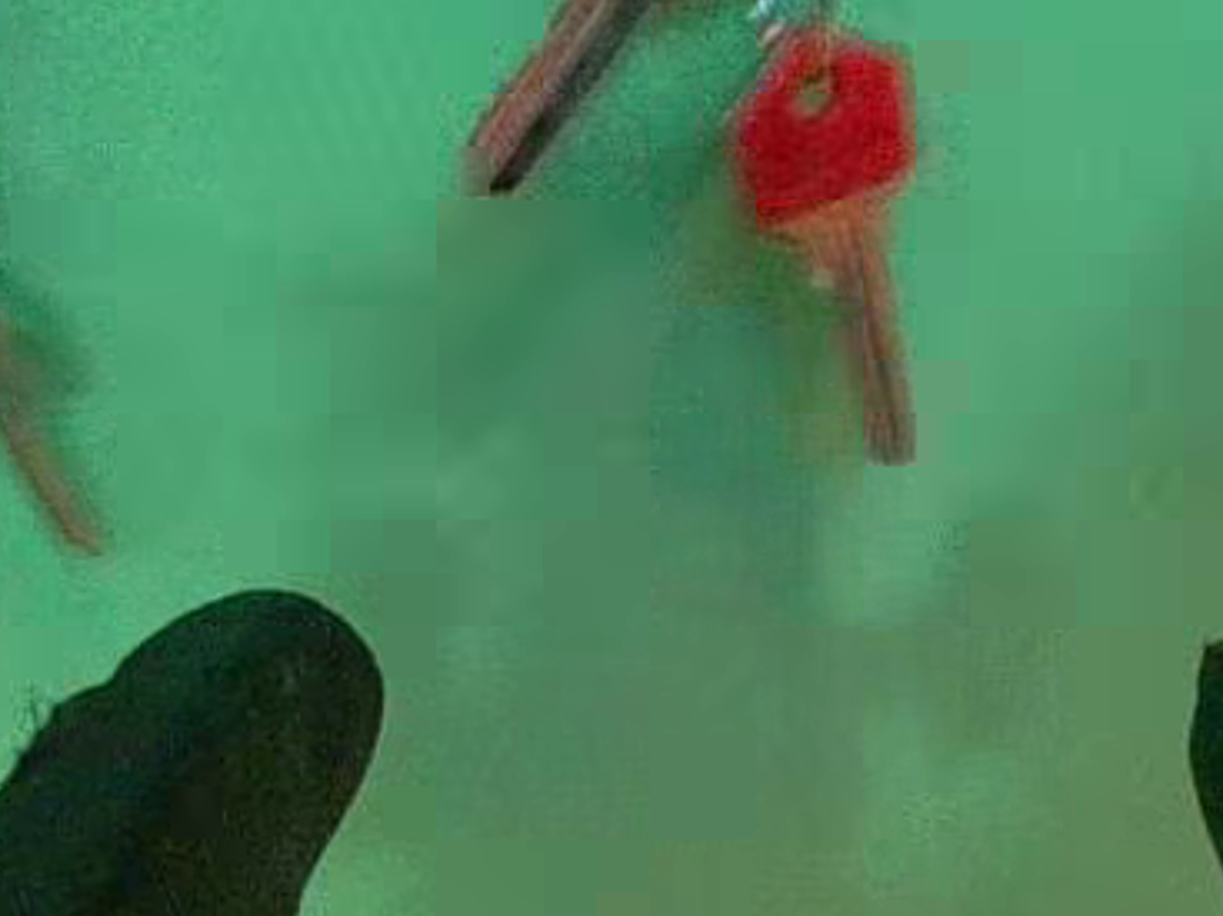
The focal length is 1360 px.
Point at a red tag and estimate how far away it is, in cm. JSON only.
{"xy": [824, 124], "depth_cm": 13.2}
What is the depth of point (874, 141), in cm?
13.2
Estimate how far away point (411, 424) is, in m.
0.162
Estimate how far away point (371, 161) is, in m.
0.144
